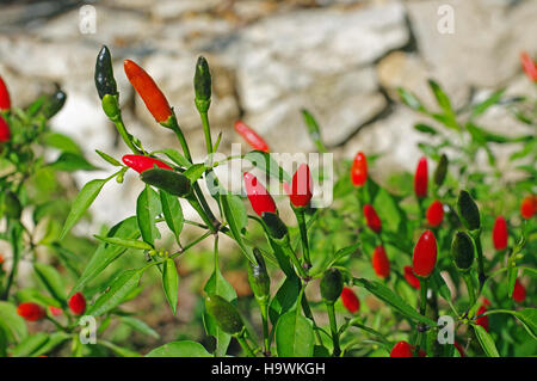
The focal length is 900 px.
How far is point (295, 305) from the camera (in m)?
0.34
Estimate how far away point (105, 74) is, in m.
0.34
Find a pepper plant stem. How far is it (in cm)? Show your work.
Position in the image: (333, 330)
Opposite edges: (329, 303), (338, 356)
Size in pixels = √((338 − 329)² + (356 − 303)²) = 54 px
Real size ≈ 2.1 cm
Depth = focal length × real size ÷ size in pixels = 900 × 2.1 ÷ 54 = 35.0 cm
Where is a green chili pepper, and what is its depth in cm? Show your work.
Position in the image: (105, 74)
Opposite edges: (103, 45), (105, 111)
Size in pixels = √((105 − 103)² + (111 − 45)²) = 66 px
Real size ≈ 2.5 cm
Depth = focal length × real size ÷ size in pixels = 900 × 2.5 ÷ 66 = 34.1 cm
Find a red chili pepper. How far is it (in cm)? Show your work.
Position in the image: (148, 91)
Opposite edges: (125, 60), (167, 120)
Size in pixels = √((167 − 125)² + (120 − 60)²) = 73 px
Real size ≈ 2.9 cm
Depth = focal length × real size ÷ size in pixels = 900 × 2.9 ÷ 73 = 35.8 cm
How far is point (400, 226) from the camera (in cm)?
44.7
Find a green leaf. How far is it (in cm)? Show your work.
Position in the image: (392, 300)
Opposite edges: (353, 278), (434, 325)
Size in pixels = √((434 − 353)² + (325 − 278)²) = 94 px
Real size ≈ 3.5 cm
Depth = focal length × real size ÷ size in pixels = 900 × 3.5 ÷ 94 = 33.5 cm
